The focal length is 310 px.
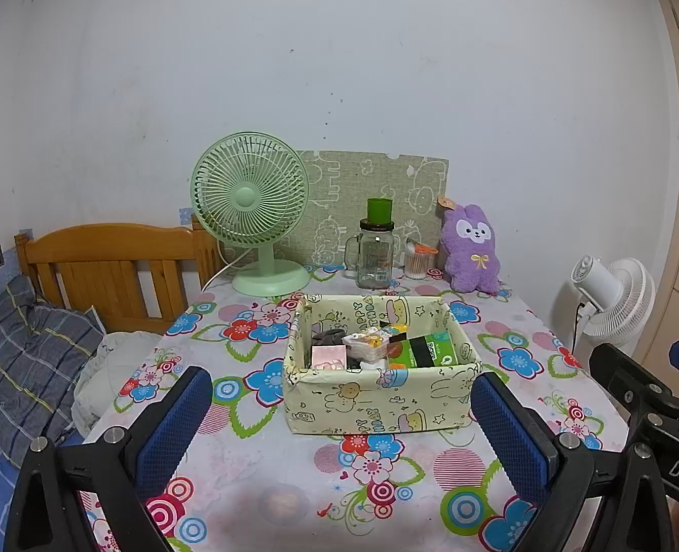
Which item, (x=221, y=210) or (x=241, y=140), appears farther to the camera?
(x=221, y=210)

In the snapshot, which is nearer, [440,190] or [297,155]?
[297,155]

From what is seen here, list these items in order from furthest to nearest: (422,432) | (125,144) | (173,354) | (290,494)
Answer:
1. (125,144)
2. (173,354)
3. (422,432)
4. (290,494)

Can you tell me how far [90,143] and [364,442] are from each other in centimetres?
102.0

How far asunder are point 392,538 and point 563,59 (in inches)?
43.18

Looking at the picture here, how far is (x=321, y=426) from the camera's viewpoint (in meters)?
0.30

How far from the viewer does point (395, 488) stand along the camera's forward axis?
247mm

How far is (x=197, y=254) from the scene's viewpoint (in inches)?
29.32

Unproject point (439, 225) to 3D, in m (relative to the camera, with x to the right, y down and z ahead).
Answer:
(0.255, -0.129, 0.760)

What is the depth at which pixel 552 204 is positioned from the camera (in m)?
0.72

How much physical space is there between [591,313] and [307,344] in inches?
31.90

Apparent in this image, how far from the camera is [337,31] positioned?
22.56 inches

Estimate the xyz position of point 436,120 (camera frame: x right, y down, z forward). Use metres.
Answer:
(0.233, -0.375, 0.660)

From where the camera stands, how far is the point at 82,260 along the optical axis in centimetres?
75.4

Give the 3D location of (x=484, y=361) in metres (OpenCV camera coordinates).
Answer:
(0.223, 0.130, 0.430)

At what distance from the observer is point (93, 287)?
791 millimetres

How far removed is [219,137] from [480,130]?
0.65m

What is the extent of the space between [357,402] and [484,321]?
36.5 cm

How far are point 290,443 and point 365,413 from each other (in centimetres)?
8.9

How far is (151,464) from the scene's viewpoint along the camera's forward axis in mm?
61

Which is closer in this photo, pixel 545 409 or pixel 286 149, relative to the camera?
pixel 545 409

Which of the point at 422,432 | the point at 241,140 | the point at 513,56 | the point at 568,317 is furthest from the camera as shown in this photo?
the point at 568,317

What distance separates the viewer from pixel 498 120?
649 mm
